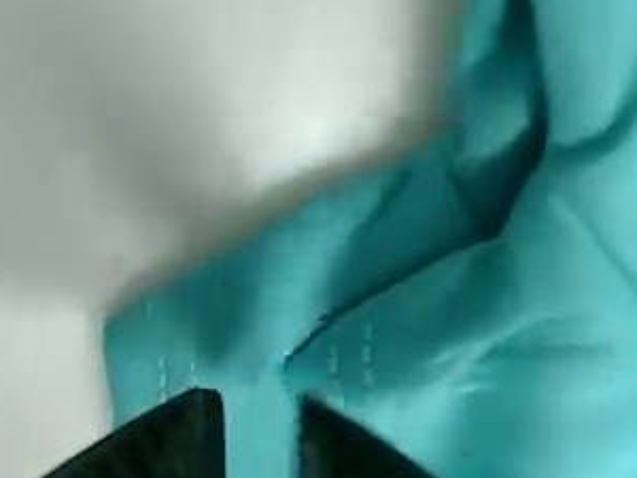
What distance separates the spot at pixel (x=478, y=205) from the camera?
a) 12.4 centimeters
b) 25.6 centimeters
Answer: a) 12.4 centimeters
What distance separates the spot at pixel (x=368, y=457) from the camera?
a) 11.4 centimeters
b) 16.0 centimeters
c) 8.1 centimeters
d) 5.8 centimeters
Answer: a) 11.4 centimeters
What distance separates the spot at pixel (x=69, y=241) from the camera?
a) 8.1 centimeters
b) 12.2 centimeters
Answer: b) 12.2 centimeters
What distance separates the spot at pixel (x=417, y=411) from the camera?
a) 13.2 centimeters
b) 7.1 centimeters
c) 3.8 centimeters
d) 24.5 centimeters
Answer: a) 13.2 centimeters
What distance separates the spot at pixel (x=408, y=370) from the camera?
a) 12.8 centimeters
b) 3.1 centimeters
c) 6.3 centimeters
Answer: a) 12.8 centimeters
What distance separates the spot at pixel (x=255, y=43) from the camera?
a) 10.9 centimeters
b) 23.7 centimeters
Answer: a) 10.9 centimeters
